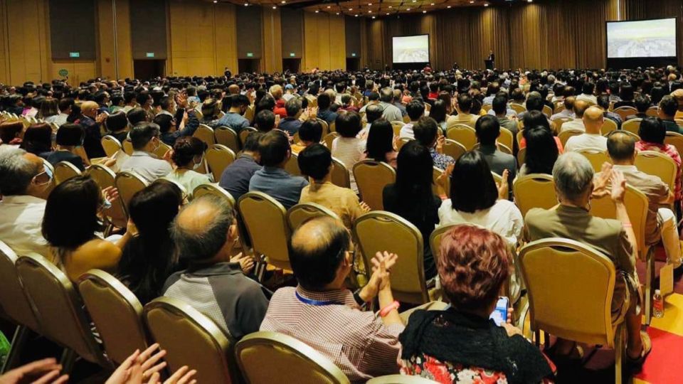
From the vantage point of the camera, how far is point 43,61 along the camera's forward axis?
66.9 ft

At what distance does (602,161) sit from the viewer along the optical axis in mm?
4910

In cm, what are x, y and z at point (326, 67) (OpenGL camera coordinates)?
(-85, 727, -3319)

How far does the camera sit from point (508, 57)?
98.6ft

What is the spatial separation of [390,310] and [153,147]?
394 centimetres

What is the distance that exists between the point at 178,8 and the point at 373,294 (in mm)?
24605

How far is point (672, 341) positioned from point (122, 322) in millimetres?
3219

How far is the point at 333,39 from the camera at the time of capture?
110 ft

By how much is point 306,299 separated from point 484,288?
2.14 ft

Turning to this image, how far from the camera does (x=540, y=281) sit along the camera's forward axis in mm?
2797

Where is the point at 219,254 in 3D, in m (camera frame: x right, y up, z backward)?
(-0.54, -0.28, -2.49)

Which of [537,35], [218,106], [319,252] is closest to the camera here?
[319,252]

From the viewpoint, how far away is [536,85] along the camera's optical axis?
12312 millimetres

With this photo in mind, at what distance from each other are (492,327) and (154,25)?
2442 centimetres

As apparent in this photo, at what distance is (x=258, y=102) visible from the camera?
9.34 meters

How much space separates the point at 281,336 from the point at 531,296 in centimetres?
164

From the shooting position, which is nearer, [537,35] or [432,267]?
[432,267]

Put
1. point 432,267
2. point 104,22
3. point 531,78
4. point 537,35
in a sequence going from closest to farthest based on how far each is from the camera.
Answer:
point 432,267, point 531,78, point 104,22, point 537,35

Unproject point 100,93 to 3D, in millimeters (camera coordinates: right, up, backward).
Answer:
(-4441, 1817, -10453)

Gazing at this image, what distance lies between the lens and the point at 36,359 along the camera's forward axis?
3.51 meters

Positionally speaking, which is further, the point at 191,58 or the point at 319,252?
the point at 191,58

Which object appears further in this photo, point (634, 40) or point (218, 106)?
point (634, 40)

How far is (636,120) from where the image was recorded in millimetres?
6711
